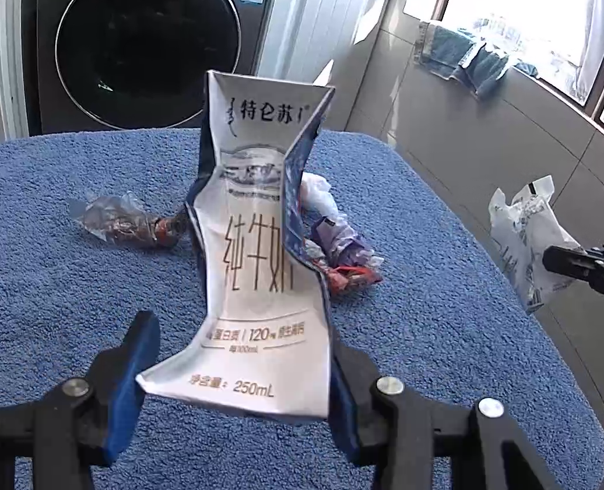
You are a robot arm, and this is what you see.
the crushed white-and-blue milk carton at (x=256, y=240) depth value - 0.112 m.
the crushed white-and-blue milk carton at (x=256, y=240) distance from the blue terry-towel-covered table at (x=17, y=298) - 0.208 m.
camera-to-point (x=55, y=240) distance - 0.243 m.
